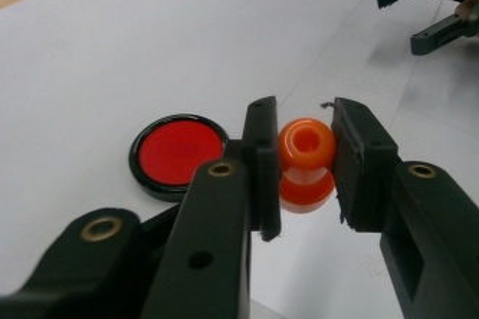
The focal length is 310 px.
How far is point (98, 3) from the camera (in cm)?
32.8
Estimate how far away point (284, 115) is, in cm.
26.3
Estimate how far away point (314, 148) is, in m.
0.105
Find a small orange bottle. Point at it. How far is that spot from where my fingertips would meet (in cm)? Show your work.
Where the fingertips would meet: pixel (297, 140), depth: about 10.8 cm
Small orange bottle: pixel (307, 142), depth: about 10.7 cm
Ahead = object depth - fingertip depth = 10.7 - 10.8 = -0.1 cm
Right of the fingertips: about 0.3 cm
Down from the fingertips: about 0.1 cm
Distance = sqrt(ahead^2 + right^2 + down^2) = sqrt((-0.1)^2 + 0.3^2 + 0.1^2) = 0.3 cm
